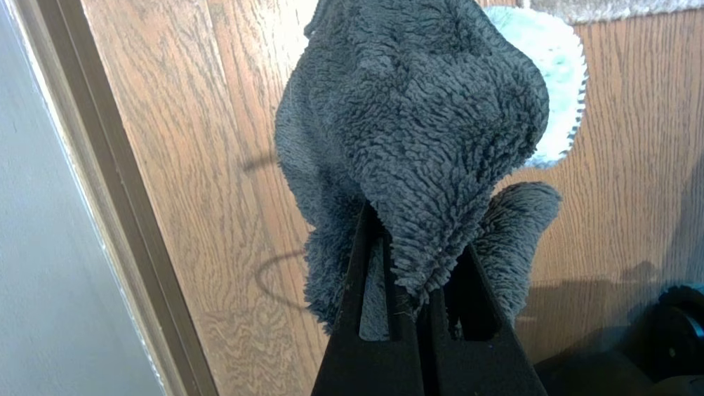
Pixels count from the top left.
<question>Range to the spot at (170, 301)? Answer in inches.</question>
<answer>20.8 in</answer>
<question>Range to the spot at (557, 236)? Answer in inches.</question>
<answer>19.9 in</answer>
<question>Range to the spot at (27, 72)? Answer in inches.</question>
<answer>15.2 in</answer>
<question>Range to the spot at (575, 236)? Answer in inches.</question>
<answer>19.8 in</answer>
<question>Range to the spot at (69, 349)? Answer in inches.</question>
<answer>15.4 in</answer>
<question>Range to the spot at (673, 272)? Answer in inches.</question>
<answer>20.1 in</answer>
